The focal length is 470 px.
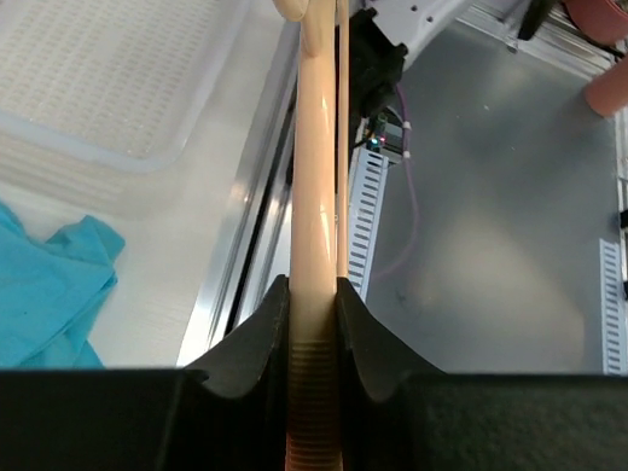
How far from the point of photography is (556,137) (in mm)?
693

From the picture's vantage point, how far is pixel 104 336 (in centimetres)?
42.9

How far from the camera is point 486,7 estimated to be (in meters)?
0.725

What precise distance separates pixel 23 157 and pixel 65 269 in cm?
14.6

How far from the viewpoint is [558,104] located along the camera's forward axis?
2.353 feet

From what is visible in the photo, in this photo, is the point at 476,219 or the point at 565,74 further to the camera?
the point at 565,74

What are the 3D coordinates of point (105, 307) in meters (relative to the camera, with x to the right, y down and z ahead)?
(-0.192, 0.066, 0.436)

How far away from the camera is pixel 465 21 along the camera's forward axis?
0.708 meters

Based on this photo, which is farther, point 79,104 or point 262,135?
point 262,135

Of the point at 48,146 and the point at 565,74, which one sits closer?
the point at 48,146

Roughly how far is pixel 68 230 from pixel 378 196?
33.2 cm

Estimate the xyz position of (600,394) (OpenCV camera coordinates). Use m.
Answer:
(0.020, 0.011, 0.033)

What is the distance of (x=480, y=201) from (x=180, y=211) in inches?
14.78

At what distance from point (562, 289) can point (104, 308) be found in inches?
21.46

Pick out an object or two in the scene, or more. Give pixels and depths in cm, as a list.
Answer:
- cream bar (318,116): 13.5 cm

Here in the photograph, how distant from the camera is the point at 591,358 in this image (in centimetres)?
58.9

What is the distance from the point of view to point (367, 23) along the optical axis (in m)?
0.442

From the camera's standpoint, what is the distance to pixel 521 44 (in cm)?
73.5
